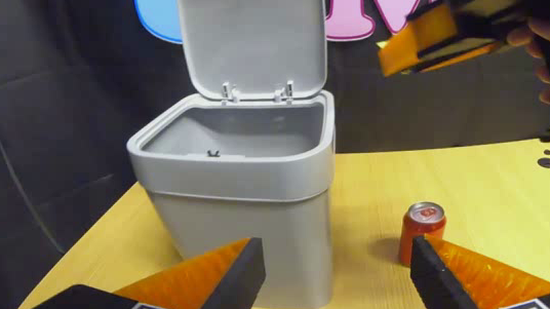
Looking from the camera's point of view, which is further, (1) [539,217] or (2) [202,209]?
(1) [539,217]

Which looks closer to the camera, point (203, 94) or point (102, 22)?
point (203, 94)

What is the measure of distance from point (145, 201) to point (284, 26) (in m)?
0.523

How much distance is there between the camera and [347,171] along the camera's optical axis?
744mm

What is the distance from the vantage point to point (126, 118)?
0.813m

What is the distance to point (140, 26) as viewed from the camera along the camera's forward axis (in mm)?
634

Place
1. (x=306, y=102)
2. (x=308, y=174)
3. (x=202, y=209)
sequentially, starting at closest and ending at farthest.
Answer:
(x=308, y=174) < (x=202, y=209) < (x=306, y=102)

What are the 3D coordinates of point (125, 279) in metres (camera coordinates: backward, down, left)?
(-0.480, 0.250, 0.258)

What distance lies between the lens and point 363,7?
1.841 feet

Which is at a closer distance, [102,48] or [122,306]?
[122,306]

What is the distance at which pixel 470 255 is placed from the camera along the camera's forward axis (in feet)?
0.372

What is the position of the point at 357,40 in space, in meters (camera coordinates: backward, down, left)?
(-0.612, -0.261, -0.165)

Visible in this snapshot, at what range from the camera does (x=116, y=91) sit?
2.495ft

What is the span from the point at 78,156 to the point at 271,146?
2.205 feet

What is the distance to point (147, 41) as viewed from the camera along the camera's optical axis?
0.657 metres

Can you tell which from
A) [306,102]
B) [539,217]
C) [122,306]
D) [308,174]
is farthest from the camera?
[539,217]

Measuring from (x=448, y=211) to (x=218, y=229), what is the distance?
0.454m

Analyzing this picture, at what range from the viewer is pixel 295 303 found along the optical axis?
41.4 cm

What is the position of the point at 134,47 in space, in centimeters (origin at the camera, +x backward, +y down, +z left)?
(-67.1, -25.6, 33.3)

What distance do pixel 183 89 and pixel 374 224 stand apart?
0.526 metres

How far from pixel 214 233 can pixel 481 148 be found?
0.733 meters

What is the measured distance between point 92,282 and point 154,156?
376mm

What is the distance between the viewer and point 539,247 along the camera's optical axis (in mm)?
417
